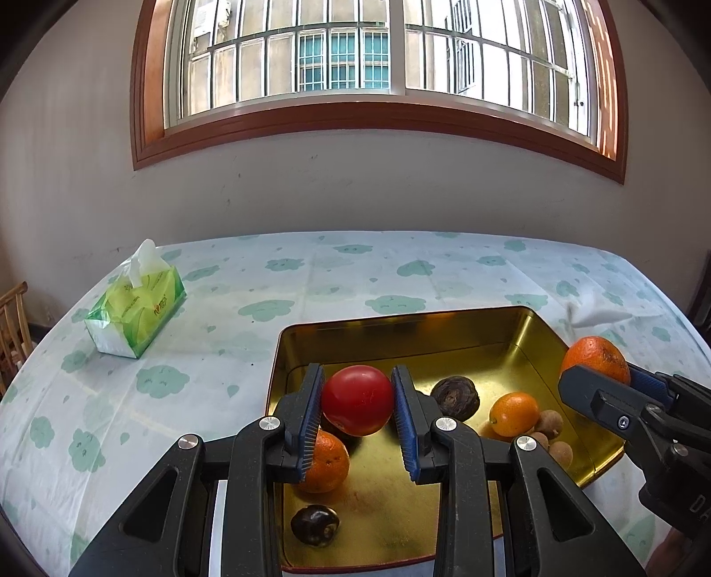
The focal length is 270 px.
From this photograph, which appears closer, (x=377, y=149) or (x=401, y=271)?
(x=401, y=271)

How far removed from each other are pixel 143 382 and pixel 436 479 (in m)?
0.282

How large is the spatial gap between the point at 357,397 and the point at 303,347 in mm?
132

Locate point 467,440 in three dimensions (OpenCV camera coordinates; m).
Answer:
(0.033, 0.042, 0.070)

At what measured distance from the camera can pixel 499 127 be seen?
49.4cm

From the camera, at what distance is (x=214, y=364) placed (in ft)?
0.788

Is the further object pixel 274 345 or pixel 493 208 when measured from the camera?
pixel 493 208

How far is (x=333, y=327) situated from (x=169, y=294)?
0.240m

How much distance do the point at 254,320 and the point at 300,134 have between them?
0.467m

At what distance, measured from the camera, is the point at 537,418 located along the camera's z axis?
0.159 m

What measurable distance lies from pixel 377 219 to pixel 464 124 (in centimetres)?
32.1

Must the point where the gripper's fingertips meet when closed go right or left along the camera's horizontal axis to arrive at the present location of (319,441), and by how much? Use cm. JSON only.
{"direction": "left", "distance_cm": 2.2}

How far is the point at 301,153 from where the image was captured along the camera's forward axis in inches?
22.04

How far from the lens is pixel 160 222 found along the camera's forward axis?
2.078 ft

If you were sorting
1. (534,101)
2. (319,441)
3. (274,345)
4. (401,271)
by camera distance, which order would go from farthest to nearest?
(534,101), (401,271), (274,345), (319,441)

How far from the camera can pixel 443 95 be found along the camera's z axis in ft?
1.810

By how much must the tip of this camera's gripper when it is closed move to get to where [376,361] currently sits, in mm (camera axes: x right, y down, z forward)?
(18, 20, 113)

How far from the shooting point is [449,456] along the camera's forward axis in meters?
0.067

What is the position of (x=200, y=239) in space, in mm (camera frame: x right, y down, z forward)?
(-440, -173, 664)

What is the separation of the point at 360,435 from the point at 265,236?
1.655ft

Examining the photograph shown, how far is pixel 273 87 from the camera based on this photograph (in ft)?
2.069

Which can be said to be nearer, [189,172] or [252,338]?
[252,338]

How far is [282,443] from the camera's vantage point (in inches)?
2.94

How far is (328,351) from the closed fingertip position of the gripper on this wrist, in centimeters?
10.3

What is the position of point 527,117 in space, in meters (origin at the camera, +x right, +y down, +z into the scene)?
(0.499, -0.535, 0.548)

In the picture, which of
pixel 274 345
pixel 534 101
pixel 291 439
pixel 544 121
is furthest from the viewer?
pixel 534 101

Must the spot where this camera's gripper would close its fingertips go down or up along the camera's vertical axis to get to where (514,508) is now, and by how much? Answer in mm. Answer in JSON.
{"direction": "down", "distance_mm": 22}
